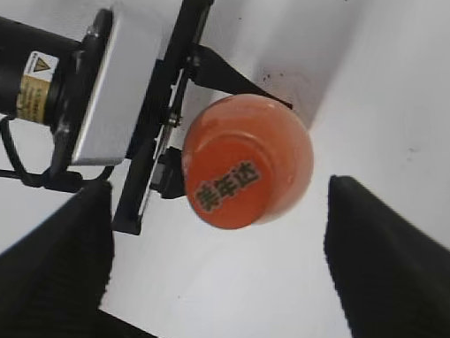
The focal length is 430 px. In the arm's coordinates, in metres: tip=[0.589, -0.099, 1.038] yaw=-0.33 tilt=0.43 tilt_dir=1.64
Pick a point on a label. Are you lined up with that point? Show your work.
Label: at (41, 66)
Where the gripper would land: (229, 199)
Gap right in the picture ≈ -0.120 m
Gap up in the picture ≈ 0.054 m
Picture right, in the arm's axes = (cos(yaw), sin(yaw)) = (cos(-0.33), sin(-0.33)) = (0.946, -0.324)
Picture up, in the arm's axes = (-sin(yaw), cos(yaw)) = (0.324, 0.946)
Move = gap right × picture right + gap up × picture up = -0.120 × (0.946, -0.324) + 0.054 × (0.324, 0.946) = (-0.096, 0.090) m
New position = tip + move = (0.589, -0.099) + (-0.096, 0.090) = (0.493, -0.009) m
Length of the move = √((-0.096)² + 0.090²) = 0.132 m
Lined up (within 0.02 m)? 0.132 ≥ 0.02, so no
